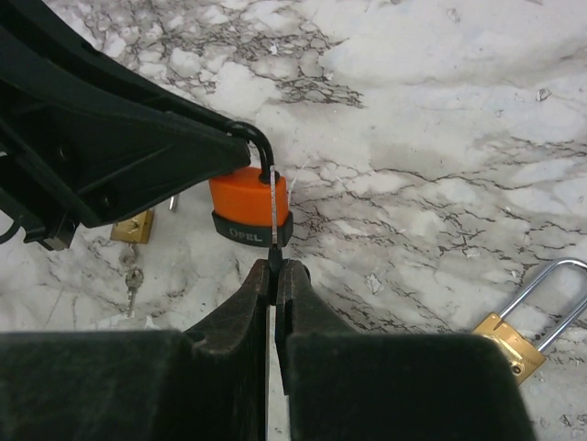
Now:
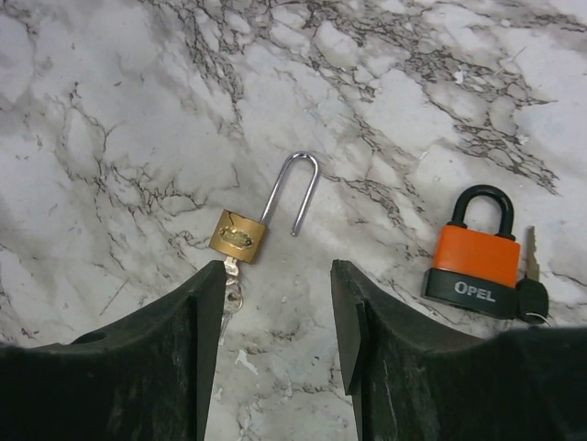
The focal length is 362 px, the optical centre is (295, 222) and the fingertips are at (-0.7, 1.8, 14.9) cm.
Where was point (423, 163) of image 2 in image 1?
[258, 121]
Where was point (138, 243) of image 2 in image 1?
[68, 257]
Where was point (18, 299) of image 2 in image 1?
out of view
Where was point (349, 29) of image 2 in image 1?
[192, 47]
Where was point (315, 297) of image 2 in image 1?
[195, 254]
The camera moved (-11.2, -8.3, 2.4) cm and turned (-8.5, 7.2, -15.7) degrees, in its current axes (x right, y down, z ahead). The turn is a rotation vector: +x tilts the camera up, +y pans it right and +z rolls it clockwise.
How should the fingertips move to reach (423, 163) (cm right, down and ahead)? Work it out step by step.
In image 1: (258, 121)
Lens distortion: small
With the camera's turn undone = (258, 121) rotated by (8.5, -7.2, 15.7) degrees = (247, 45)
Parallax in x = 247 - 423 = -176 px
Pixels from centre = 247 - 295 = -48 px
Depth = (focal length × move right - pixels from centre × move ahead) / parallax = (362 × (-11.2) - (-48) × 2.4) / (-176) = (-4054.4 - (-115.2)) / (-176) = -3939.2 / (-176) = 22.4 cm
Right of the camera = (x - centre x) × depth / focal length = (423 - 295) × 22.4 / 362 = 7.9 cm
Down from the camera = (y - centre y) × depth / focal length = (163 - 222) × 22.4 / 362 = -3.7 cm
From the fingertips = (right, down, depth) - fingertips = (7.9, -3.7, 22.4) - (-0.7, 1.8, 14.9) = (8.6, -5.5, 7.5) cm
Would closing now pinch that exact spot? no
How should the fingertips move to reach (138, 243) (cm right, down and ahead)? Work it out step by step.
In image 1: (68, 257)
Lens distortion: small
With the camera's turn undone = (68, 257) rotated by (8.5, -7.2, 15.7) degrees = (3, 129)
Parallax in x = 3 - 138 = -135 px
Pixels from centre = 3 - 295 = -292 px
Depth = (focal length × move right - pixels from centre × move ahead) / parallax = (362 × (-11.2) - (-292) × 2.4) / (-135) = (-4054.4 - (-700.8)) / (-135) = -3353.6 / (-135) = 24.8 cm
Right of the camera = (x - centre x) × depth / focal length = (138 - 295) × 24.8 / 362 = -10.8 cm
Down from the camera = (y - centre y) × depth / focal length = (243 - 222) × 24.8 / 362 = 1.4 cm
From the fingertips = (right, down, depth) - fingertips = (-10.8, 1.4, 24.8) - (-0.7, 1.8, 14.9) = (-10.1, -0.4, 9.9) cm
Would closing now pinch that exact spot? no
